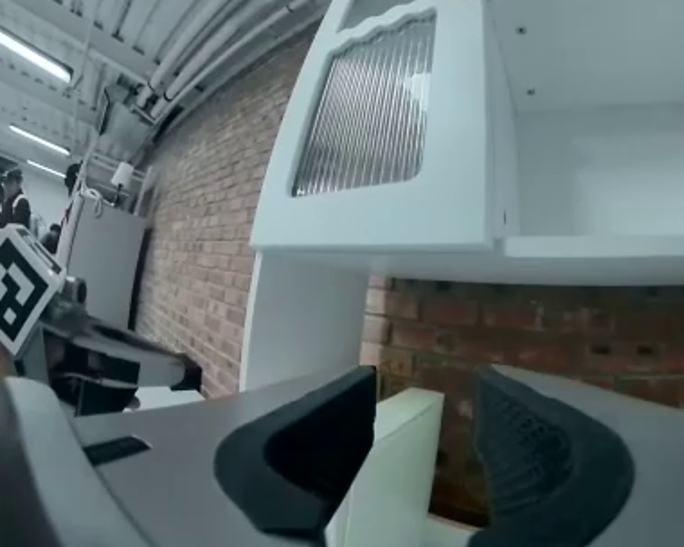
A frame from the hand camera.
**Question:** How far from the camera would you say the spot at pixel (458, 340) is (centimeters)?
**Answer:** Approximately 47.1 cm.

**Question:** Of the spot at pixel (576, 89) and the spot at pixel (265, 67), which lies nearer to the camera?
**Answer:** The spot at pixel (576, 89).

**Question:** Judging from the image, how far is the spot at pixel (576, 89) from the spot at pixel (353, 110) (centimeters)?
**Answer:** Approximately 36.6 cm.

**Question:** How far would I have to move to get from the spot at pixel (265, 67) to the spot at pixel (458, 340) in a straight line (centimeters)?
**Answer:** Approximately 165.8 cm.

**Question:** The spot at pixel (353, 110) — depth (centimeters)?
**Answer:** Approximately 29.0 cm.

**Question:** From this vantage point, how far off is the spot at pixel (249, 150) (centimeters)?
**Answer:** Approximately 114.3 cm.

**Question:** From the camera's point of view, is the spot at pixel (211, 324) or the spot at pixel (353, 141) farther away?
**Answer:** The spot at pixel (211, 324).

